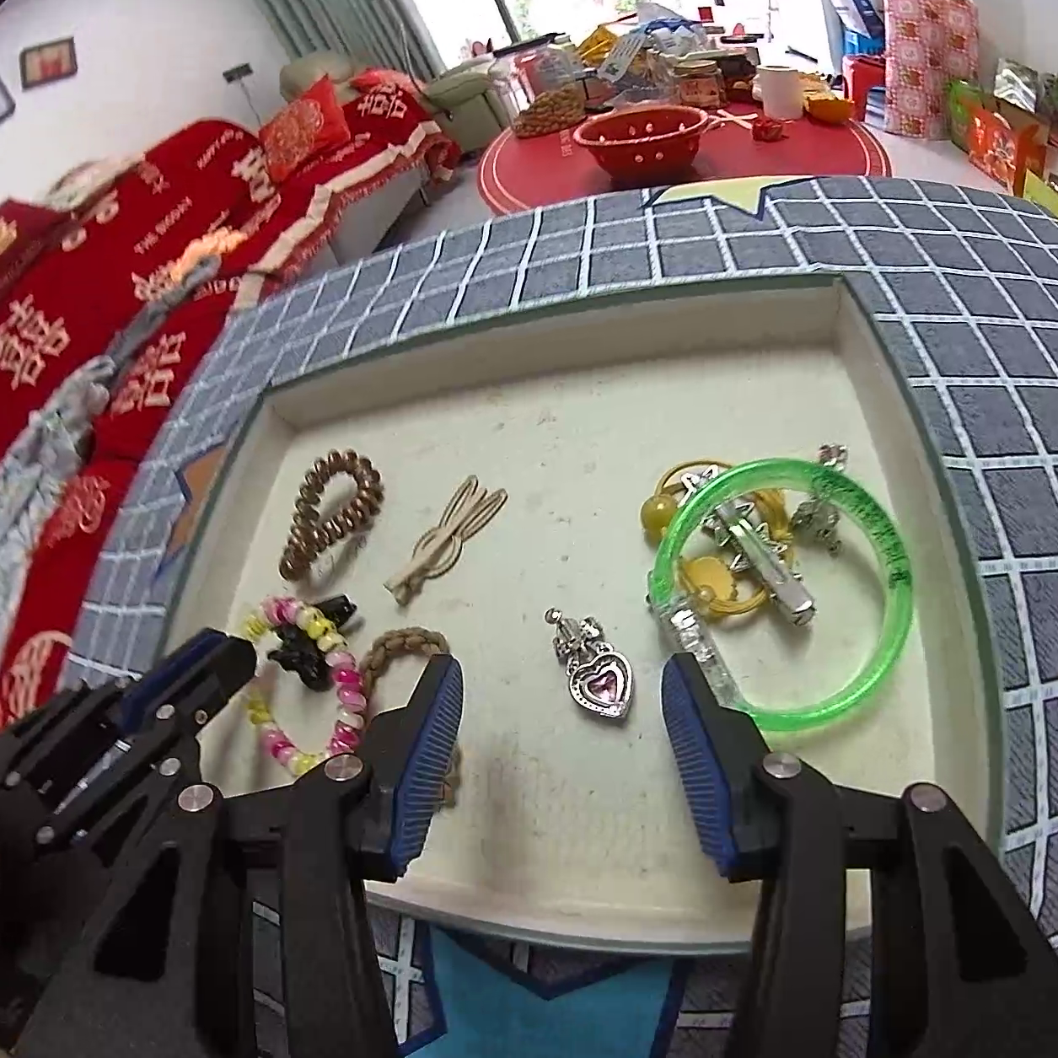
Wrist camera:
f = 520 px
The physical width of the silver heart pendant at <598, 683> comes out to 1.9 centimeters.
